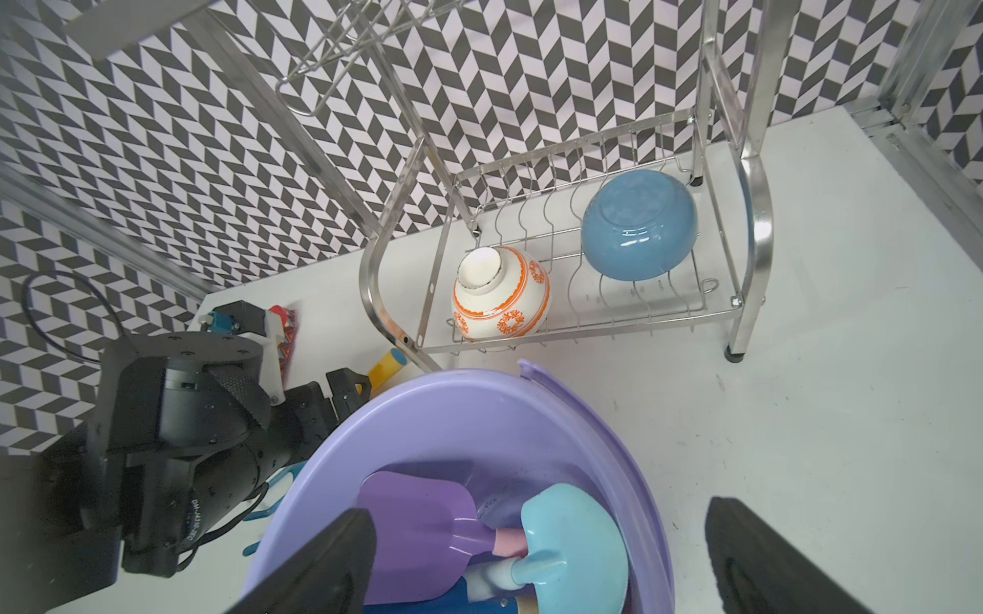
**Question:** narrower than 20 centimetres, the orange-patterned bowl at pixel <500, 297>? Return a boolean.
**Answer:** true

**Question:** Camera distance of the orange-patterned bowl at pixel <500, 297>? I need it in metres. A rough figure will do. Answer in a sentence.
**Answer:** In camera coordinates, the orange-patterned bowl at pixel <500, 297> has a depth of 0.32 metres.

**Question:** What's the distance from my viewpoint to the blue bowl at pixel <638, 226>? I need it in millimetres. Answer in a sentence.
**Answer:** From the lens, the blue bowl at pixel <638, 226> is about 308 millimetres away.

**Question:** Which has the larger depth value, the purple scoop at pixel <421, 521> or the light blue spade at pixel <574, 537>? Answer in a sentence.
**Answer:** Checking the purple scoop at pixel <421, 521> against the light blue spade at pixel <574, 537>, the farther from the camera turns out to be the purple scoop.

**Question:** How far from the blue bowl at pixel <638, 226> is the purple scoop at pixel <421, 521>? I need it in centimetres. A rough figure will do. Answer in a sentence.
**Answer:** The straight-line distance between the purple scoop at pixel <421, 521> and the blue bowl at pixel <638, 226> is 28 centimetres.

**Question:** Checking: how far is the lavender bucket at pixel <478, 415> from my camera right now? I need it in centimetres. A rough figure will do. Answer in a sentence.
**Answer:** The lavender bucket at pixel <478, 415> is at a depth of 22 centimetres.

